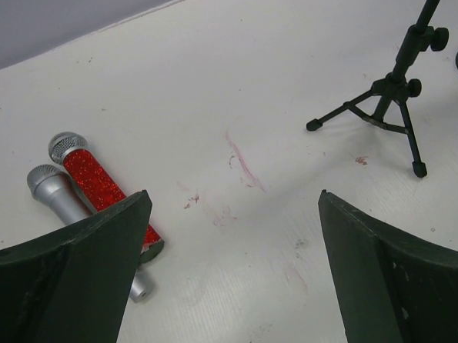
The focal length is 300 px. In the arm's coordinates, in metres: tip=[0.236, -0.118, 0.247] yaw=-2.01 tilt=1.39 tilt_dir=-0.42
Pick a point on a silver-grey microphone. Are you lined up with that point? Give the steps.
Silver-grey microphone: pixel (50, 185)
Spot straight below the gripper: (261, 276)
Error right in the image ≈ -0.272 m
Error up in the image ≈ 0.110 m
Image right, in the arm's axes = (cos(yaw), sin(yaw)) = (cos(-2.01), sin(-2.01)) = (-0.425, -0.905)
Image up, in the arm's axes = (-sin(yaw), cos(yaw)) = (0.905, -0.425)
Move = error right × image right + error up × image up = -0.272 × (-0.425, -0.905) + 0.110 × (0.905, -0.425) = (0.215, 0.199) m
New position = tip + move = (0.236, -0.118) + (0.215, 0.199) = (0.451, 0.081) m
Length of the move = √(0.215² + 0.199²) = 0.293 m
Lined up (within 0.02 m)? 0.293 ≥ 0.02, so no
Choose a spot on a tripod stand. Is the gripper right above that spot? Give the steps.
Tripod stand: pixel (394, 88)
Spot straight below the gripper: (261, 276)
Error right in the image ≈ 0.163 m
Error up in the image ≈ 0.186 m
Image right, in the arm's axes = (cos(yaw), sin(yaw)) = (cos(-2.01), sin(-2.01)) = (-0.425, -0.905)
Image up, in the arm's axes = (-sin(yaw), cos(yaw)) = (0.905, -0.425)
Move = error right × image right + error up × image up = 0.163 × (-0.425, -0.905) + 0.186 × (0.905, -0.425) = (0.099, -0.227) m
New position = tip + move = (0.236, -0.118) + (0.099, -0.227) = (0.335, -0.345) m
Length of the move = √(0.099² + (-0.227)²) = 0.248 m
Lined up (within 0.02 m)? 0.248 ≥ 0.02, so no
